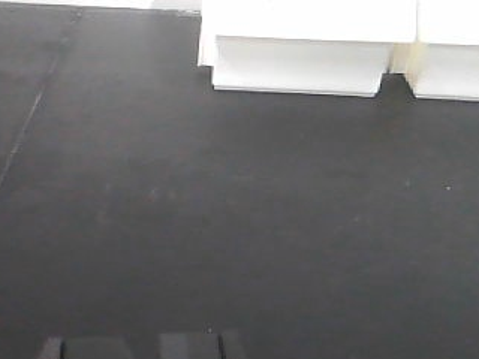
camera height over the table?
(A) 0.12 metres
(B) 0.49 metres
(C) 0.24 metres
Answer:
(C) 0.24 metres
